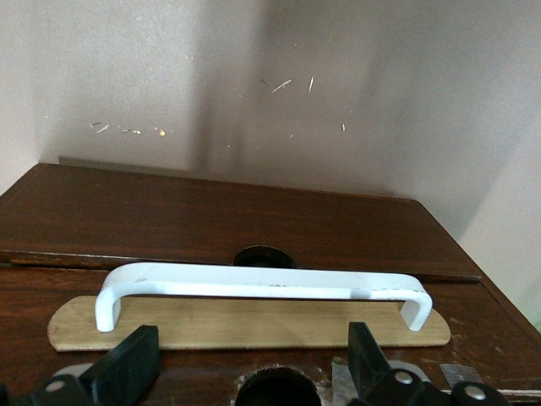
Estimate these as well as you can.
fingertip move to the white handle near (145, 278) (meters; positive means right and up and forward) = [-0.043, +0.034, -0.024]
